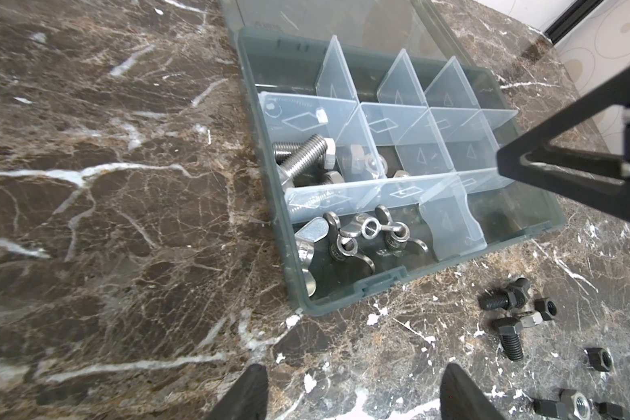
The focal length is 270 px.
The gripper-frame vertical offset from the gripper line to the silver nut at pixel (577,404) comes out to 17.8 cm down.
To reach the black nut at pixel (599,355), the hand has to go right.
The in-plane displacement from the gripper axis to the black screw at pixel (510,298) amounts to 15.3 cm to the right and 8.9 cm down.
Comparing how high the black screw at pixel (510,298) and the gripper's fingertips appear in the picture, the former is higher.
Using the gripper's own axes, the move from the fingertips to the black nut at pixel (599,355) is 27.4 cm to the right, 16.8 cm down and 14.4 cm forward.
